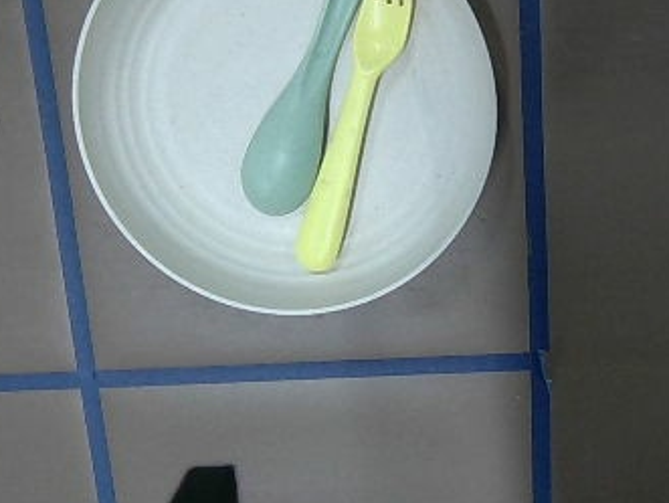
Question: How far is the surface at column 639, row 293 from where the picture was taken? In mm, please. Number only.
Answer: 474

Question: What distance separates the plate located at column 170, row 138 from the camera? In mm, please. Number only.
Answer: 479

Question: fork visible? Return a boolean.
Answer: True

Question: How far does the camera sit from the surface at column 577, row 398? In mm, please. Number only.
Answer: 497

